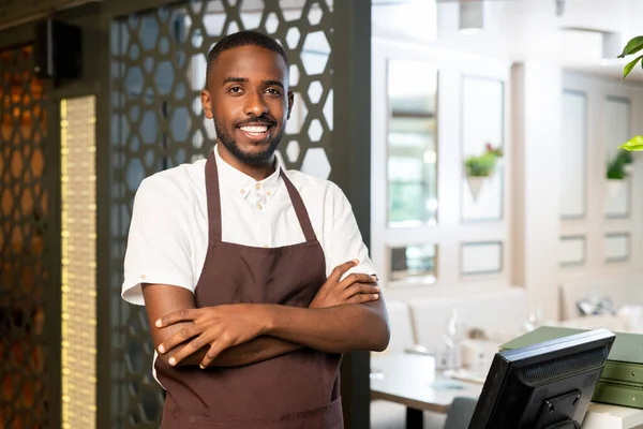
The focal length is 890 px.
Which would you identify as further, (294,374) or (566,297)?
(566,297)

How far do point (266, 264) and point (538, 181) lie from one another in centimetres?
617

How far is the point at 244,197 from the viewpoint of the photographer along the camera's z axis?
6.46 feet

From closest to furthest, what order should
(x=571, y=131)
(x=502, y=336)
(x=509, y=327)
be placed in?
(x=502, y=336)
(x=509, y=327)
(x=571, y=131)

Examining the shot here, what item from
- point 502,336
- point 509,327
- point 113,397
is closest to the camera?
point 113,397

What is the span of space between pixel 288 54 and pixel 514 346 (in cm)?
157

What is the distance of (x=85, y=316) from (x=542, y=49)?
4381 mm

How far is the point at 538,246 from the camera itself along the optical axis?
307 inches

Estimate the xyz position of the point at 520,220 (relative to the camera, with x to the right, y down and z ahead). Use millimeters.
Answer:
(1708, 51, 7668)

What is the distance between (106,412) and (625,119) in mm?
6647

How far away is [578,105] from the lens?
8453 millimetres

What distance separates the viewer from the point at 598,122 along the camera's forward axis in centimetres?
865

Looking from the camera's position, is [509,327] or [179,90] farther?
[509,327]

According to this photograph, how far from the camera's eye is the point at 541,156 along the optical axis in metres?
7.77

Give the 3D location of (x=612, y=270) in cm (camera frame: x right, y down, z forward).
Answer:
(290, 56, 889)

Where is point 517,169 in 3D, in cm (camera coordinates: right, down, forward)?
(169, -38, 770)

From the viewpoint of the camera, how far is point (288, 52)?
10.6 ft

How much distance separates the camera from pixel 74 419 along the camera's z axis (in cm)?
435

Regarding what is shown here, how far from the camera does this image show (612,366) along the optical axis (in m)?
2.01

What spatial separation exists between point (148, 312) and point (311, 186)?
1.57 feet

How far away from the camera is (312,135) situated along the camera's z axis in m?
6.06

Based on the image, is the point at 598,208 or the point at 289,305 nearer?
the point at 289,305

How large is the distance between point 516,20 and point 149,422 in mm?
3473
